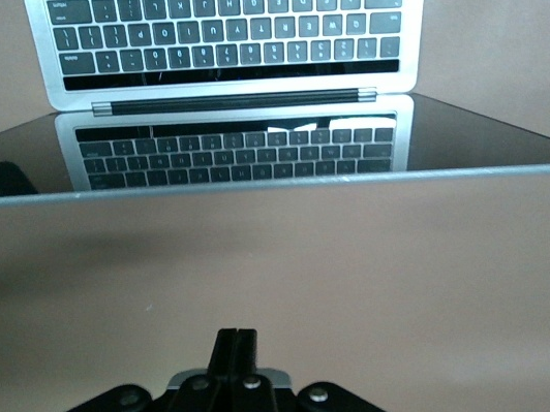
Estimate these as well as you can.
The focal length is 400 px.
> What is the distance between the camera and the keyboard near [230, 23] (m)?
0.305 metres.
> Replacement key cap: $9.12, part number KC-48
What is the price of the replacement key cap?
The replacement key cap costs $9.12.
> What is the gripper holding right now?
Nothing
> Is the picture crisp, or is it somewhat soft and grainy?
Somewhat soft and grainy
> If I'm looking through this camera, how far away is pixel [246, 122] (m)?
0.293 metres.
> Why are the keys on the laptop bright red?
The laptop's keys aren't red; they are dark, close to black.
> Quick one: depth of pixel [338, 409] (m)?
0.103 metres.
> Estimate the distance that separates pixel [462, 246] and pixel [32, 404]. (in m)
0.493 metres.
